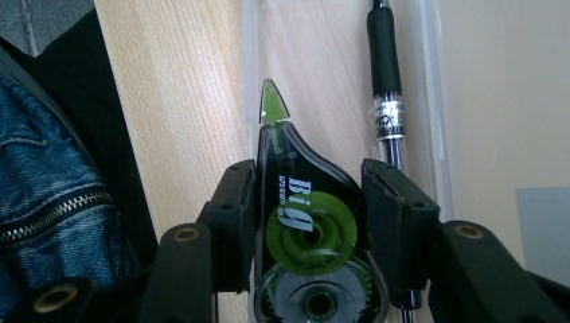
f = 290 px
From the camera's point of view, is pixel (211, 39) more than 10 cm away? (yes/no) yes
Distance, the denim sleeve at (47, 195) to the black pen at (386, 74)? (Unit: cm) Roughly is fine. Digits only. 18
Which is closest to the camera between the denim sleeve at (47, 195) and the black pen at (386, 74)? black pen
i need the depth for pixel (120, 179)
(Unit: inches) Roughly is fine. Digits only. 7
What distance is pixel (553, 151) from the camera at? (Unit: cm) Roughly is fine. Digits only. 12
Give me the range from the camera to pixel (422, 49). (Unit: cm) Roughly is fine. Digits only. 13
